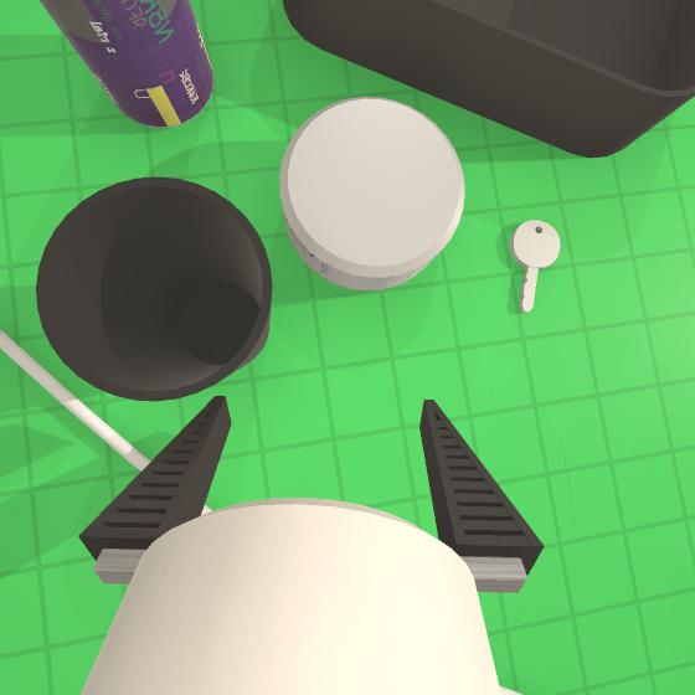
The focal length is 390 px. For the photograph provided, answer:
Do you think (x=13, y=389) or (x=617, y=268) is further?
(x=617, y=268)

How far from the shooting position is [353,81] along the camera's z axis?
0.700 ft

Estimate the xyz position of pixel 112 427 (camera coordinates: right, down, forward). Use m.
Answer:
(-0.114, 0.039, 0.190)

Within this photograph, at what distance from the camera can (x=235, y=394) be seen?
0.20 metres

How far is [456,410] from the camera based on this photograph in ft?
0.67

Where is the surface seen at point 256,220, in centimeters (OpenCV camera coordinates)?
(-4.7, -6.6, 20.3)

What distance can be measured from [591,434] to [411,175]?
0.537 ft

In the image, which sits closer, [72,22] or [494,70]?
[72,22]

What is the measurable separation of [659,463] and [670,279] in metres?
0.10

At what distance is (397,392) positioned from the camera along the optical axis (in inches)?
7.96

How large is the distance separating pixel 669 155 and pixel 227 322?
0.873 feet

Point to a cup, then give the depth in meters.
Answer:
(155, 289), 0.168 meters

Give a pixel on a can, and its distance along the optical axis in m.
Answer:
[370, 192], 0.173 m

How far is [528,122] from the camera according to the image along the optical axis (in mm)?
211

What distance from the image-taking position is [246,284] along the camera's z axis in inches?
7.31

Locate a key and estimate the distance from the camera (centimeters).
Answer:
(534, 255), 21.0 centimeters

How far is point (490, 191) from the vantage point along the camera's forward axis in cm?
21.5

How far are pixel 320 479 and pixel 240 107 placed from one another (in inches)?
7.82

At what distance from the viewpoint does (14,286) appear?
19.1 centimetres

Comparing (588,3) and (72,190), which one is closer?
(72,190)
